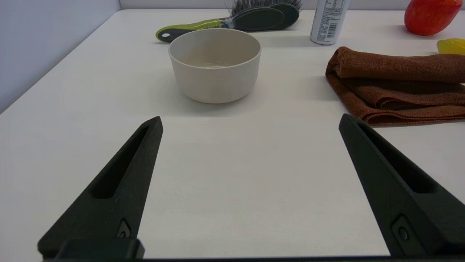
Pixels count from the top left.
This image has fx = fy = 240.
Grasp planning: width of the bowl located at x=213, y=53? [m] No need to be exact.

0.10 m or so.

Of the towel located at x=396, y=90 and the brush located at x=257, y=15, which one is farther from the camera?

That's the brush.

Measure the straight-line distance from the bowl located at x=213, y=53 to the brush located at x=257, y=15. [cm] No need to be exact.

They're about 17 cm apart.

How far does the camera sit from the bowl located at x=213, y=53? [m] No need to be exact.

Looks like 0.34 m.

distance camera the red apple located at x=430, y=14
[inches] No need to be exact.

The red apple located at x=430, y=14 sits about 17 in away.

